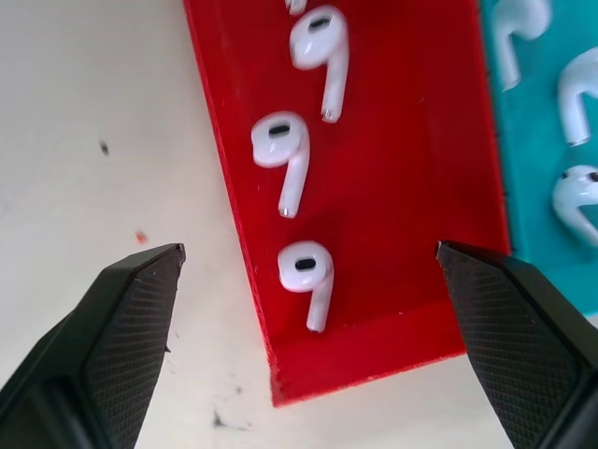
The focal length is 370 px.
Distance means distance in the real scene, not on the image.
**Question:** how far between the spot at (132, 309) and the spot at (529, 360)
**Answer:** They're about 7.4 centimeters apart.

**Question:** between the spot at (565, 120) and the spot at (529, 360) which is further from camera
**Answer:** That's the spot at (565, 120).

**Question:** Please tell me the depth of the spot at (512, 21) as seen from the camera.
**Answer:** 12.6 centimeters.

**Question:** how far is the spot at (553, 383) from the spot at (288, 71) in real life
**Answer:** Straight line: 11.5 centimeters.

**Question:** Looking at this photo, is the spot at (288, 71) or the spot at (553, 383) farther from where the picture was taken?
**Answer:** Looks like the spot at (288, 71).

**Question:** camera distance: the spot at (106, 144) less than the spot at (132, 309)?
**Answer:** nope

**Question:** The spot at (106, 144) is how far from the spot at (512, 21)?
**Answer:** Best guess: 14.8 centimeters.

